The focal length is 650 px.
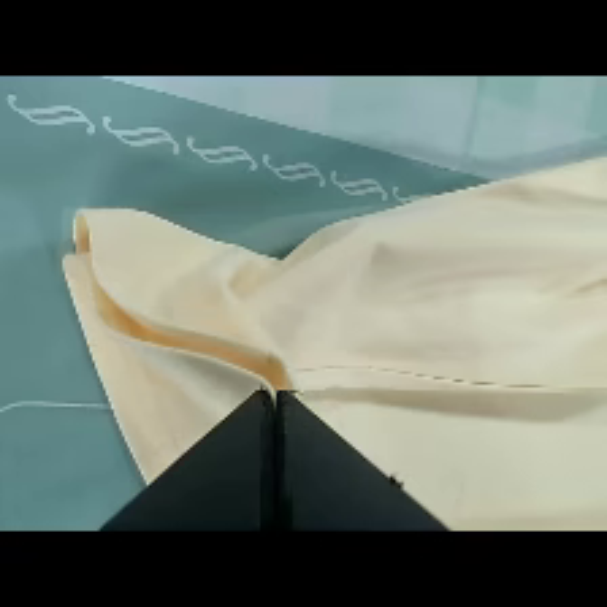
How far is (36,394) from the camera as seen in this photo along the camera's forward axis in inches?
10.27

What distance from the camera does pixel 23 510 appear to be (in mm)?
267

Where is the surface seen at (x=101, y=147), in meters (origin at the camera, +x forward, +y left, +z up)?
(0.256, 0.071, 0.065)

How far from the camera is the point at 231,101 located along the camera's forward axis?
27.3 cm

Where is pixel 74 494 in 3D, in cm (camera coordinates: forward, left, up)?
(27.4, 8.8, -7.6)

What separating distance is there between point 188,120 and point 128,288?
7.3 centimetres

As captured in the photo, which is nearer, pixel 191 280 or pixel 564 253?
pixel 191 280

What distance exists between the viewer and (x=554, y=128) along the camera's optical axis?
1.132 ft

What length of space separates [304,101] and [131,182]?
85 millimetres

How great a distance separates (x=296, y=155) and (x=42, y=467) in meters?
0.17

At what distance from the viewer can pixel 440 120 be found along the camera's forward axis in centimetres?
31.6

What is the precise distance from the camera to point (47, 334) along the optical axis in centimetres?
25.8

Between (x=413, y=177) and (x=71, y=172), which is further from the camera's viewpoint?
(x=413, y=177)

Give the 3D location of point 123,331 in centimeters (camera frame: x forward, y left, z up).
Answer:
(27.0, 6.6, -0.7)

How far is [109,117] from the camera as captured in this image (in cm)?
25.5

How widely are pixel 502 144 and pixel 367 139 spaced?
8.0cm

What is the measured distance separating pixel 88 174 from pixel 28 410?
0.318ft

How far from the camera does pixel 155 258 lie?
0.889 feet

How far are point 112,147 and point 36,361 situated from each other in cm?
9.0

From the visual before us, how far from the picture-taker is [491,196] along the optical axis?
335 mm
